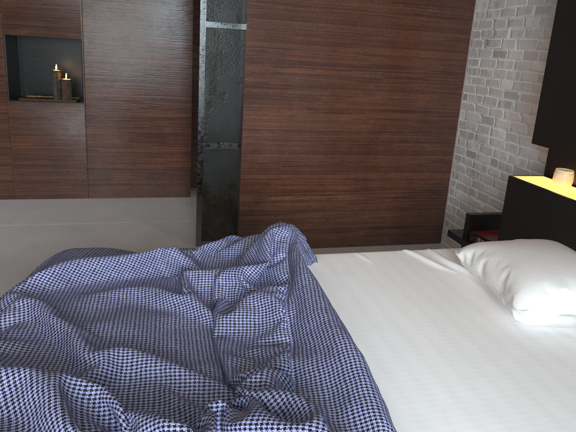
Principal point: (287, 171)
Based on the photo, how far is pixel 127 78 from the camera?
4021mm

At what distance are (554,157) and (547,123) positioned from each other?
0.21m

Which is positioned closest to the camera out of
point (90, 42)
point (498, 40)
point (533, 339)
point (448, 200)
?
point (533, 339)

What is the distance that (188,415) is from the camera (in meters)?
1.08

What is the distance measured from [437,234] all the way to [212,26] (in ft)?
7.05

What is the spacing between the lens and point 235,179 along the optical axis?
3273 millimetres

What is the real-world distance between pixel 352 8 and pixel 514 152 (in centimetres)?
131

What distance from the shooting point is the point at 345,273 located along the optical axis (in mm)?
2065

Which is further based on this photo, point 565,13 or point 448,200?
point 448,200

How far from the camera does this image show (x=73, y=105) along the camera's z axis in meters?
3.97

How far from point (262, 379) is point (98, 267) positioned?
841 millimetres

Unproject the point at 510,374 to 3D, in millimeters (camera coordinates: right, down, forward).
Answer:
(654, 597, 1460)

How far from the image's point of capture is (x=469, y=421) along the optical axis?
126 centimetres

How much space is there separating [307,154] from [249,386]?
2.23 m

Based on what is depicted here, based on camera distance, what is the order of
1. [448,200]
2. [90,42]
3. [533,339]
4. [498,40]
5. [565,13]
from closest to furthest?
[533,339] → [565,13] → [498,40] → [448,200] → [90,42]

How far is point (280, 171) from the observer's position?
10.6 ft

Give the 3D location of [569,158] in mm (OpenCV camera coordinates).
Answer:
(1381, -63, 2436)

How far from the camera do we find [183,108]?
4187 mm

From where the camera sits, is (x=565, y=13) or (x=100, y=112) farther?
(x=100, y=112)

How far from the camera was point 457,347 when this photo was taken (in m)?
1.58

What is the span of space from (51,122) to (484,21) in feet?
10.8

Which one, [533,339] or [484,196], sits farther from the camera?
[484,196]

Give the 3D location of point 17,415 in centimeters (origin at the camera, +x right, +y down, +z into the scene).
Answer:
(-54, 48, 99)
